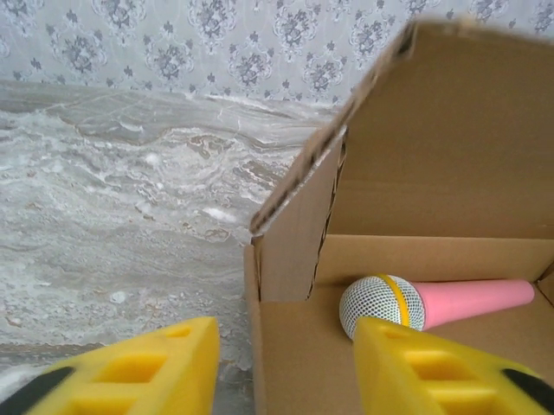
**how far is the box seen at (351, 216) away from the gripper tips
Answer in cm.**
12.1

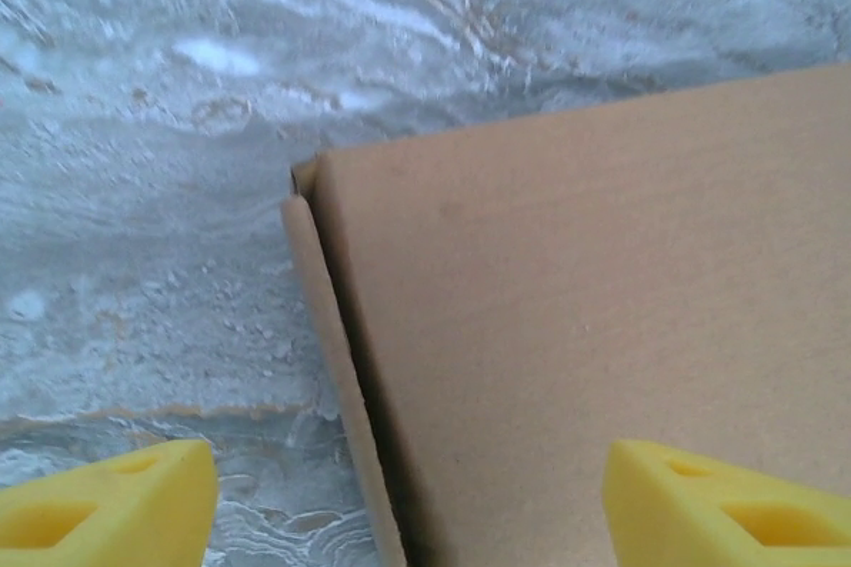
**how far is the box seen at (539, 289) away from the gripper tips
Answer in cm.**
7.8

